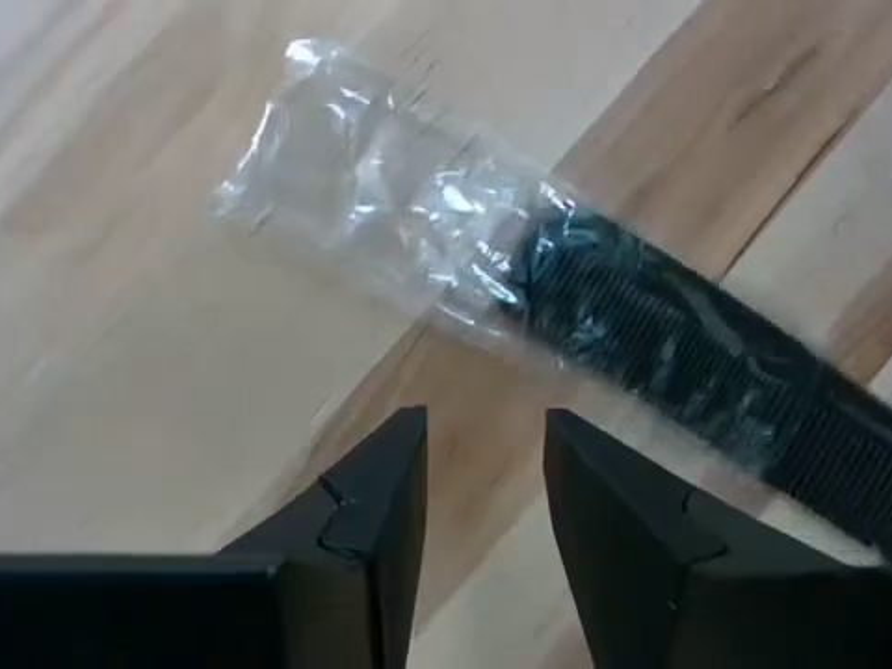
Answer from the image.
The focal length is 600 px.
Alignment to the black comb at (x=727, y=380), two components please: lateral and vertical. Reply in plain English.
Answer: The end effector points straight at the black comb at (x=727, y=380) after shifting 5.4 centimetres to the right and 0.2 centimetres up.
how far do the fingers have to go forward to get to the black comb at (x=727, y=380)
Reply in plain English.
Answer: The approach depth from the fingertips to the black comb at (x=727, y=380) is about 2.4 centimetres.
